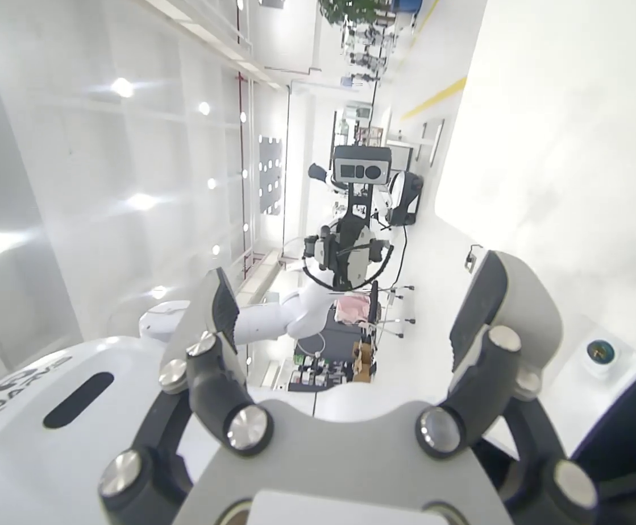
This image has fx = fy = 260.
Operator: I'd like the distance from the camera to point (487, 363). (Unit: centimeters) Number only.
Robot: 6.2
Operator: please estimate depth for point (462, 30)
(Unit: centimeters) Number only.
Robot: 212.5
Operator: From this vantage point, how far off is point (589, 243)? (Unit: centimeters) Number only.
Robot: 22.0
